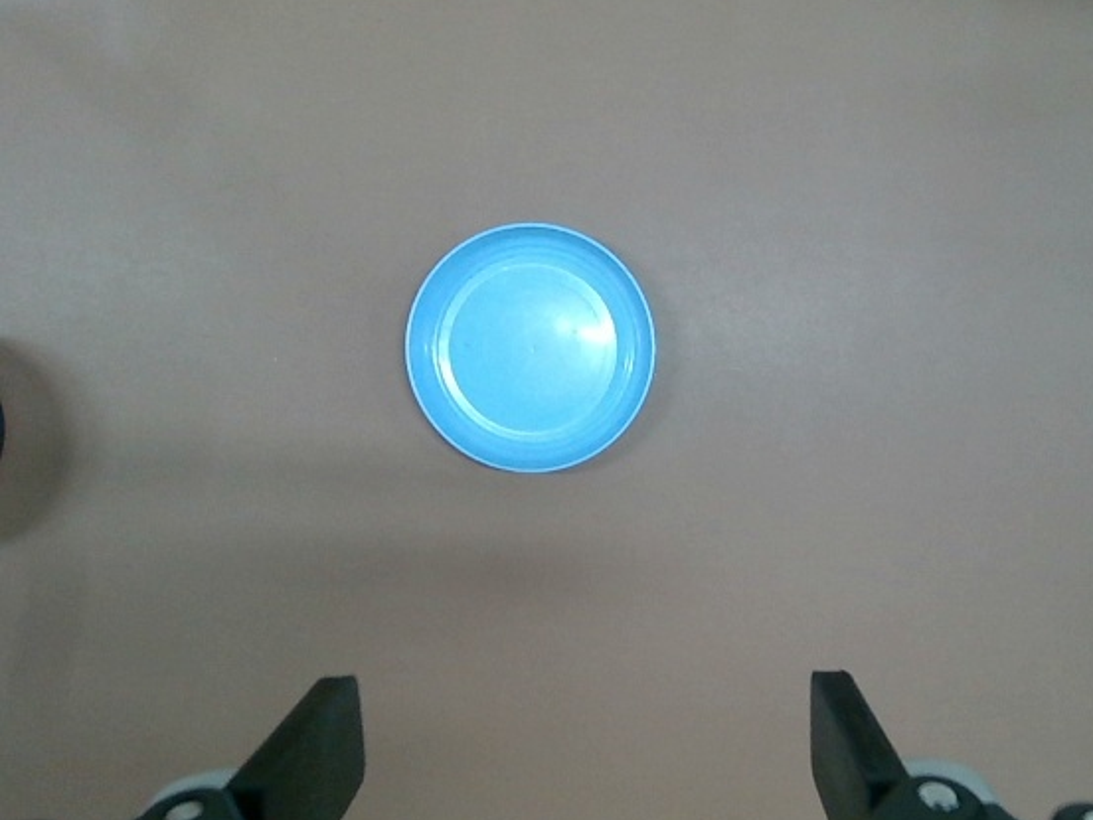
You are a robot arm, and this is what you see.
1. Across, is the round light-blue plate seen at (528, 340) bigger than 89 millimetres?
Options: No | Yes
Yes
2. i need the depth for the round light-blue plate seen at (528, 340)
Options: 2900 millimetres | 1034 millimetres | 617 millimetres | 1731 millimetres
617 millimetres
